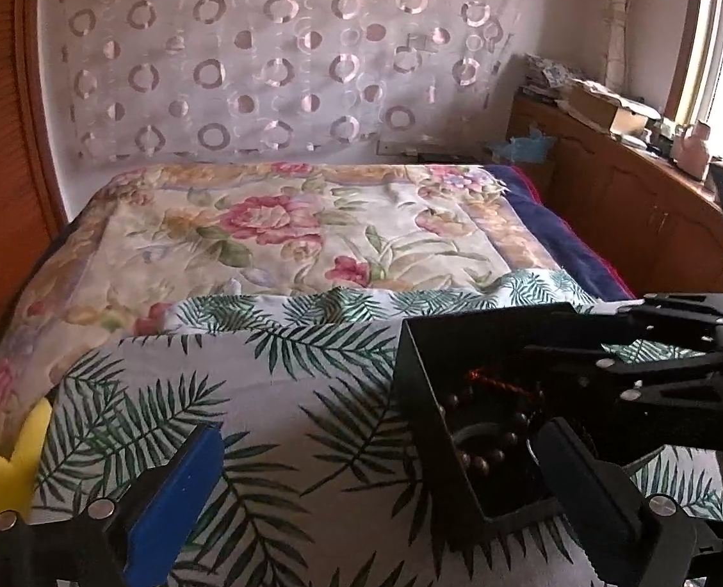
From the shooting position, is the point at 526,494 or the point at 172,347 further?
the point at 172,347

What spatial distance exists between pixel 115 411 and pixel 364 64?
1.87 meters

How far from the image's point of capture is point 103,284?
672 millimetres

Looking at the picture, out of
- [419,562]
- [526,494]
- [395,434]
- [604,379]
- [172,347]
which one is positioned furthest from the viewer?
[172,347]

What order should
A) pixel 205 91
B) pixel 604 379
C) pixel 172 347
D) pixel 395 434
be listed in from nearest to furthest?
1. pixel 604 379
2. pixel 395 434
3. pixel 172 347
4. pixel 205 91

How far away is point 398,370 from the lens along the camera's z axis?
0.25m

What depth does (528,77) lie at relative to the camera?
1.80 m

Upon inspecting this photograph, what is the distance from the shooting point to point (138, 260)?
0.77m

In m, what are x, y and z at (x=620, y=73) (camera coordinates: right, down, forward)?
(1.301, -1.160, 1.469)

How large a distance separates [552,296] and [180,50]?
1.78 meters

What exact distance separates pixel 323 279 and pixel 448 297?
0.25 m

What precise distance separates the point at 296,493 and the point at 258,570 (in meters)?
0.05

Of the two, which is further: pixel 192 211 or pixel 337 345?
pixel 192 211

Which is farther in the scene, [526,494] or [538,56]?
[538,56]

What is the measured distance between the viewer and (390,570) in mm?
165

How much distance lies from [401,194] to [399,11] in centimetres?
110.2

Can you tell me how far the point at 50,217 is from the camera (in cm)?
86.1

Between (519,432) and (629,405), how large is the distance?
0.11m

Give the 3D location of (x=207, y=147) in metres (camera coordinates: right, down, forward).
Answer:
(-0.757, -0.720, 1.741)

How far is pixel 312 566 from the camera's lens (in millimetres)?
164

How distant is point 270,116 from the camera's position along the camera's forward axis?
1.73 meters

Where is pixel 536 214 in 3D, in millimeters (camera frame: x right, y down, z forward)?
(543, -252, 1128)

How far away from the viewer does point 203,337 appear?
280 mm
